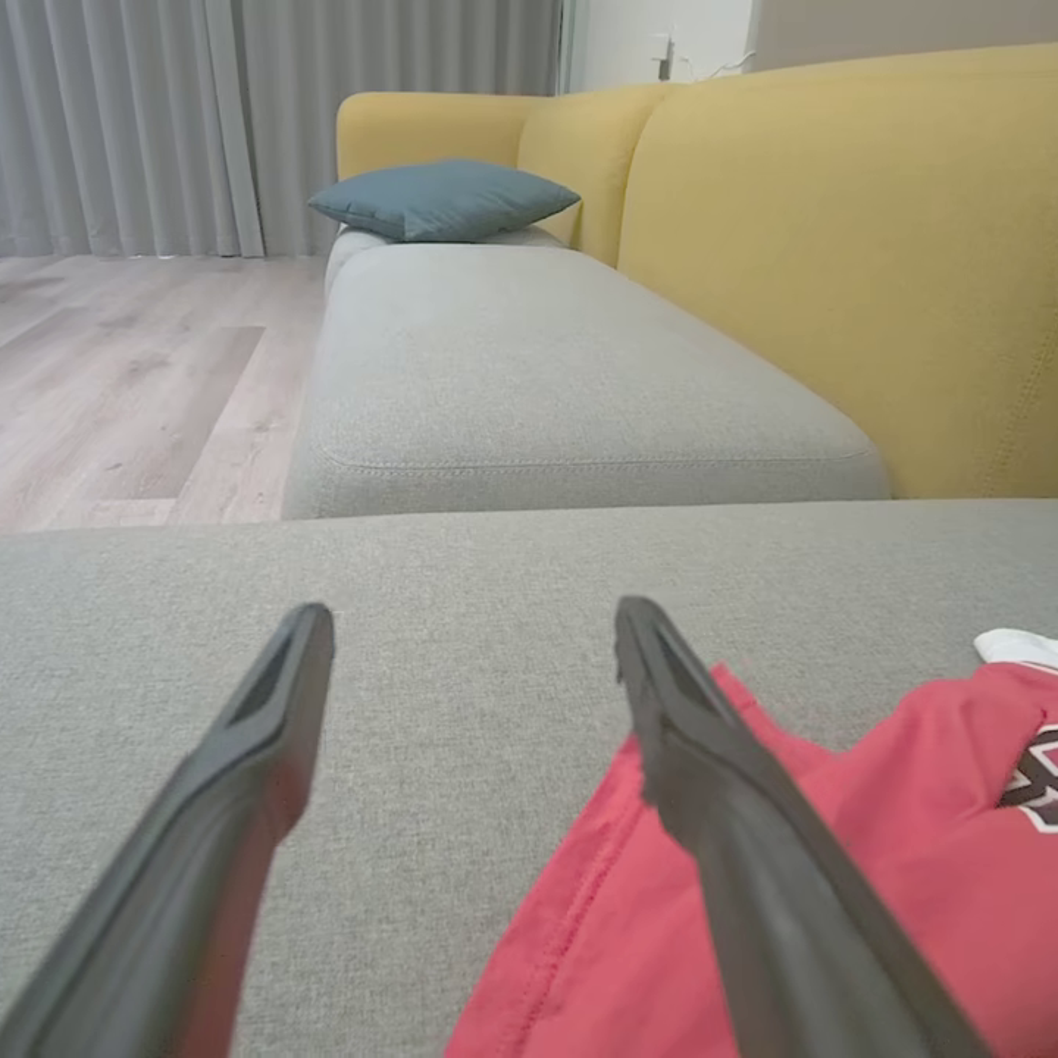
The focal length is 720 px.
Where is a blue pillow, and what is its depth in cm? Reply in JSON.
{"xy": [441, 200], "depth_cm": 155.8}
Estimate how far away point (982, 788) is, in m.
0.203
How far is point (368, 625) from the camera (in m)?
0.332
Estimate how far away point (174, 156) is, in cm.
319.8
